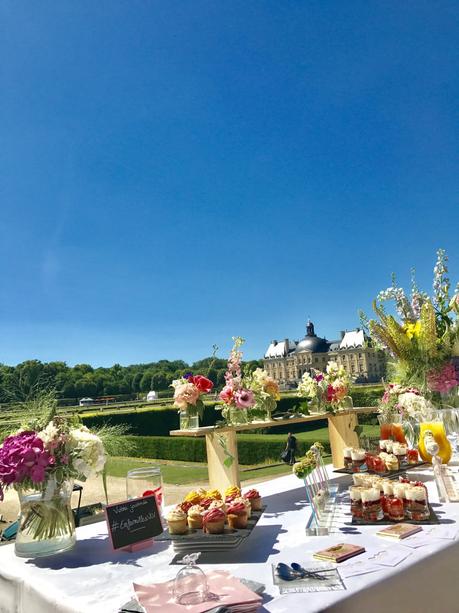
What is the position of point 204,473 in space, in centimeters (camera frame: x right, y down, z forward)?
(-73, 488, 1359)

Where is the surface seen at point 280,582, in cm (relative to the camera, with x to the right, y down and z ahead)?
(18, 96, 162)

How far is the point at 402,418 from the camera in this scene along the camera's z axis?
145 inches

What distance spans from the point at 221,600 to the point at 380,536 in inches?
36.0

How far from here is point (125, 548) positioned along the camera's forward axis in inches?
86.2

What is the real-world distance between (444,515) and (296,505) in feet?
2.83

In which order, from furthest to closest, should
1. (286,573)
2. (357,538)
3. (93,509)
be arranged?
(93,509)
(357,538)
(286,573)

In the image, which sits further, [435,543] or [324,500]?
[324,500]

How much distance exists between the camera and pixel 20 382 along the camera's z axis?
8.93ft

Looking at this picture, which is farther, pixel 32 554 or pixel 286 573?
pixel 32 554

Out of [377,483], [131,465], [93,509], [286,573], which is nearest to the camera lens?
[286,573]

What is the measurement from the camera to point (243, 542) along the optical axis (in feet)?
6.97

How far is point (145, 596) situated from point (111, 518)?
670 mm

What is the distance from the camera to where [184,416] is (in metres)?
3.12

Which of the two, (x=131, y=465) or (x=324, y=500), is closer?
(x=324, y=500)

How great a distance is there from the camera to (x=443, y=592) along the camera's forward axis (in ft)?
5.86

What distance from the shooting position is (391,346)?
3.81 metres

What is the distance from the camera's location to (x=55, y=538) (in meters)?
2.16

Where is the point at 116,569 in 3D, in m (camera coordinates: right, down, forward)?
(-0.47, 1.09, 1.92)

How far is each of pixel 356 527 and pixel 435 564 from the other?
49 cm

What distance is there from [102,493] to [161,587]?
11490 millimetres

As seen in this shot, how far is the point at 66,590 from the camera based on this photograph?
1714 mm

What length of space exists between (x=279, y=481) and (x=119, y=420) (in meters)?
20.7
